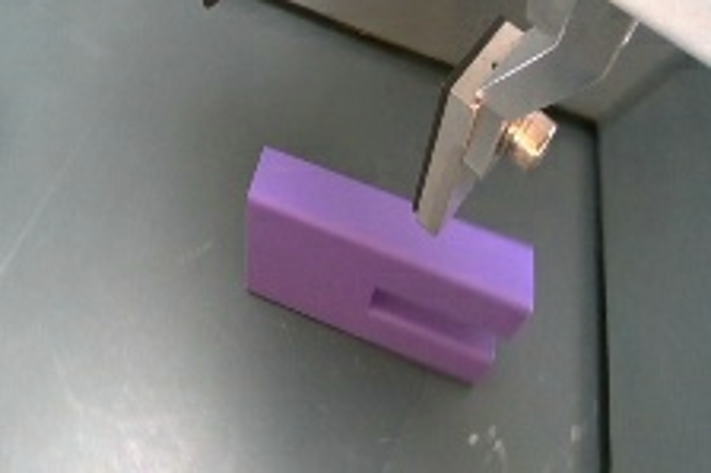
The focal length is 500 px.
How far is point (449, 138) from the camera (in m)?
0.116
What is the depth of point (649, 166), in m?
0.238
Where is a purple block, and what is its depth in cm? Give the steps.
Pixel: (353, 258)
Edges: (248, 218), (520, 322)
Size in the image = sqrt((520 - 248)^2 + (322 - 218)^2) = 291 px
Real size: about 9.8 cm
Distance = focal length * real size / size in the image = 500 * 9.8 / 291 = 16.8 cm
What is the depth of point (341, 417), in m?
0.192
